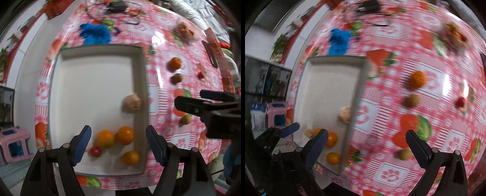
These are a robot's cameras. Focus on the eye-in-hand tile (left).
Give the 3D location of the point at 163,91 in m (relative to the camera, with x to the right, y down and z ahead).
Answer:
(0.111, -0.029, 0.207)

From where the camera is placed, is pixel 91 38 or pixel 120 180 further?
pixel 91 38

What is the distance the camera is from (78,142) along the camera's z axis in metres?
0.078

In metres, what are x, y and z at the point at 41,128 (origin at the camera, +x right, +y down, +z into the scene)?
(-0.190, 0.064, 0.164)

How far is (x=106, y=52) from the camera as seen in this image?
20.3cm

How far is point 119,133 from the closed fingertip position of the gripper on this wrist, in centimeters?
4.6

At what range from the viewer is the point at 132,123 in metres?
0.193

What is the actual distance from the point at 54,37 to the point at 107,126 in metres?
0.296

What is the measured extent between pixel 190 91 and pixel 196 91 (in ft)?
0.109

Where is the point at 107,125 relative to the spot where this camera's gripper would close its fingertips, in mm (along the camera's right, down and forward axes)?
(-22, 12, 59)

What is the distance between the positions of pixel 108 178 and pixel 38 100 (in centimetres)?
26.0

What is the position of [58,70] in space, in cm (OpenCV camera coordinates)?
(-14.8, -8.2, 18.6)

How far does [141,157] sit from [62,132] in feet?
0.615

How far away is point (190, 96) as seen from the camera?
21.1 centimetres

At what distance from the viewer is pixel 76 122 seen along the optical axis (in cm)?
18.7

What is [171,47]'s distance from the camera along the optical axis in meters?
0.224

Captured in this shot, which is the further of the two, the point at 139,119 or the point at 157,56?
the point at 157,56

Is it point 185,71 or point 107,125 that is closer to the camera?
point 107,125

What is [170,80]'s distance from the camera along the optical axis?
0.692 feet

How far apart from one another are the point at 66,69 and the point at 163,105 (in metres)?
0.253

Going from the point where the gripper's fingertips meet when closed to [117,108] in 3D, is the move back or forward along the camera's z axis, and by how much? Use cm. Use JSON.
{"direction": "forward", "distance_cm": 6.4}

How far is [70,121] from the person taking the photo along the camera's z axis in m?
0.186

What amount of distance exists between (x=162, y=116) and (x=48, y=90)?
289 millimetres

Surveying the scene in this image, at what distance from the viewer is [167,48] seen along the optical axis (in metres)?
0.222

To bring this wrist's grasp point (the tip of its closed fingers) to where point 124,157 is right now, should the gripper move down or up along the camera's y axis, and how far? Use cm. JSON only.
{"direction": "down", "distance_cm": 7.5}
